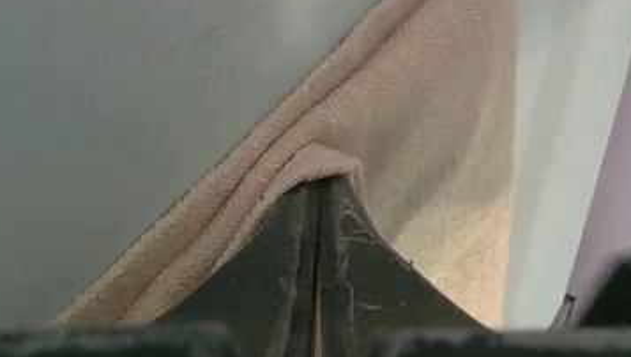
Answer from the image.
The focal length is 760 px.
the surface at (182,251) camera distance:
12.7 centimetres
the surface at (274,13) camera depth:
12.7 centimetres
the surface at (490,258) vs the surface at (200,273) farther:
The surface at (490,258)
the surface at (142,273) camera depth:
11.9 centimetres
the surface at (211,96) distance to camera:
12.0 centimetres
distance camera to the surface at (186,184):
12.3 centimetres
